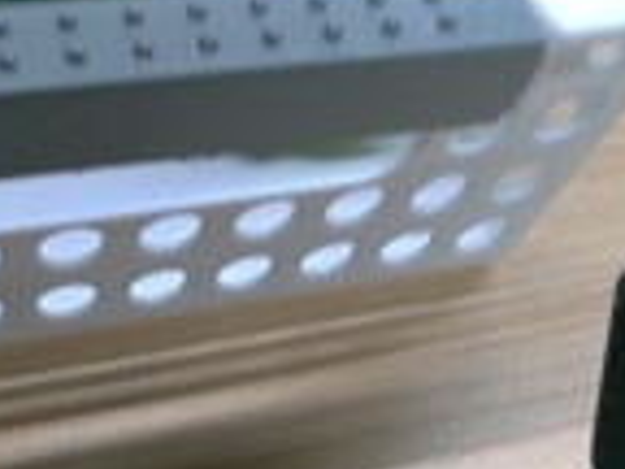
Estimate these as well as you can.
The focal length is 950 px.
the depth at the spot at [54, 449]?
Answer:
0.139 m
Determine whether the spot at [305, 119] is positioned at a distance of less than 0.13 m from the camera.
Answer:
yes
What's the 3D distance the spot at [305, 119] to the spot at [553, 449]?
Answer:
0.086 m
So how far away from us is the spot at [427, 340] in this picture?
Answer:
0.168 m
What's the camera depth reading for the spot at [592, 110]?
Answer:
0.139 m
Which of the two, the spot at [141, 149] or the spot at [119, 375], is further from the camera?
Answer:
the spot at [119, 375]
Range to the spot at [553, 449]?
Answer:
0.161 m
